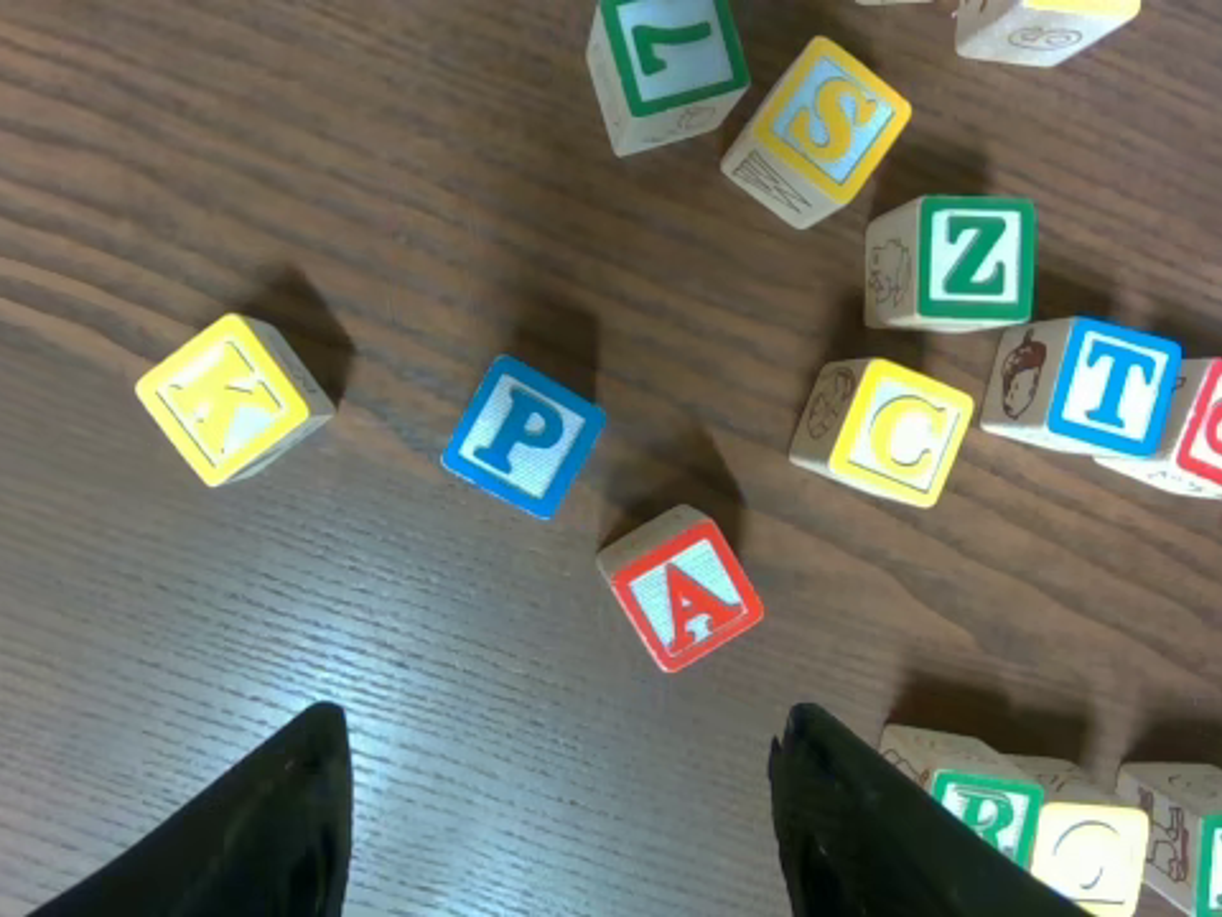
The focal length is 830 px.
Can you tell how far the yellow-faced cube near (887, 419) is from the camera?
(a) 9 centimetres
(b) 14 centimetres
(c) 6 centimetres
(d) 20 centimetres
(d)
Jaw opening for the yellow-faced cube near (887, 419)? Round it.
4 centimetres
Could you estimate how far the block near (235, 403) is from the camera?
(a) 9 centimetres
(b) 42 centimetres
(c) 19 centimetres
(c)
